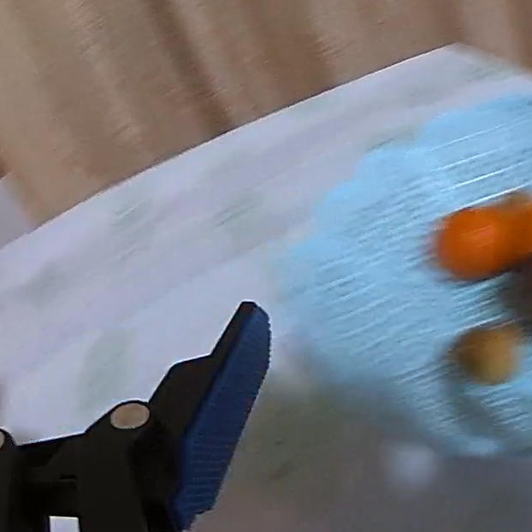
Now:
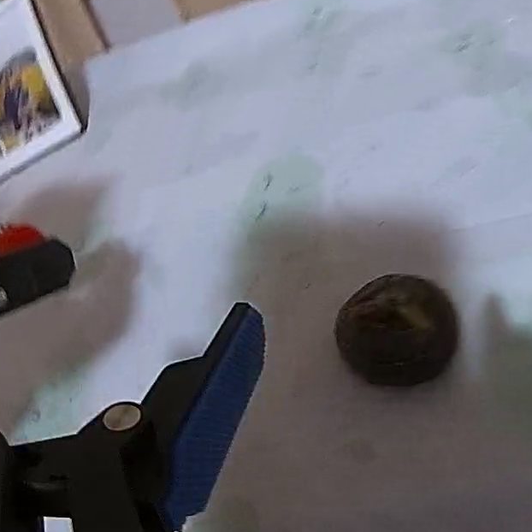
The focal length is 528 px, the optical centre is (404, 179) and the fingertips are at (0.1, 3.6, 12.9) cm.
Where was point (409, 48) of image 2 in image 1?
[194, 224]
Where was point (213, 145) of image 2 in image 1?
[58, 334]
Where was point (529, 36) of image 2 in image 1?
[284, 193]
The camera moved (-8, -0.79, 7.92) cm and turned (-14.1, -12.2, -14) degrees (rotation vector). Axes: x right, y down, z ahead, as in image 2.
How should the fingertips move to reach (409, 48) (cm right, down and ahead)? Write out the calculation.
In image 1: (194, 224)
Lens distortion: too large to triangulate
Depth by eye ~ 34.8 cm
Right of the camera ~ 0.3 cm
Down from the camera ~ -8.8 cm
From the fingertips = (right, down, depth) - fingertips = (0.3, -8.8, 34.8) - (0.1, 3.6, 12.9) = (0.2, -12.4, 21.9) cm
Between the fingers? no
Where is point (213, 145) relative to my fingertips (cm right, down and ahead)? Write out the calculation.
In image 1: (58, 334)
Lens distortion: too large to triangulate
Depth by eye ~ 31.3 cm
Right of the camera ~ -11.9 cm
Down from the camera ~ -2.1 cm
From the fingertips = (right, down, depth) - fingertips = (-11.9, -2.1, 31.3) - (0.1, 3.6, 12.9) = (-12.0, -5.7, 18.4) cm
Between the fingers? no
